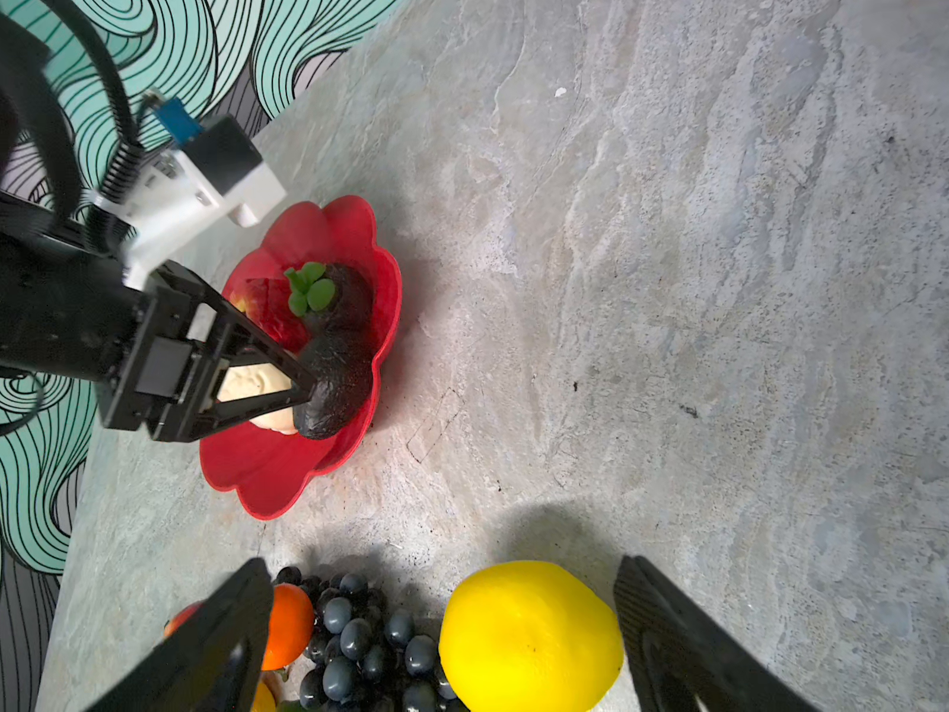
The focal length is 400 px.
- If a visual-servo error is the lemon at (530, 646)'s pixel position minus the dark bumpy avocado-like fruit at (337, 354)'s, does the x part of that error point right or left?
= right
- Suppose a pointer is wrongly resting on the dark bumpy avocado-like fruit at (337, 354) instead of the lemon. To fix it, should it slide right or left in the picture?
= right
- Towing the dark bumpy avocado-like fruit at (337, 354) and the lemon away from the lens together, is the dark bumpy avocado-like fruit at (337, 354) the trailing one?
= no
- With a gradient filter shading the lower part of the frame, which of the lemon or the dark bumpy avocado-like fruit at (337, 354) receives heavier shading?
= the lemon
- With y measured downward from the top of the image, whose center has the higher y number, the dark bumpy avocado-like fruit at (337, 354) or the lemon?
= the lemon
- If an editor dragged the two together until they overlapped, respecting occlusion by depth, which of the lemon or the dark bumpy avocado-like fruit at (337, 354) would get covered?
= the dark bumpy avocado-like fruit
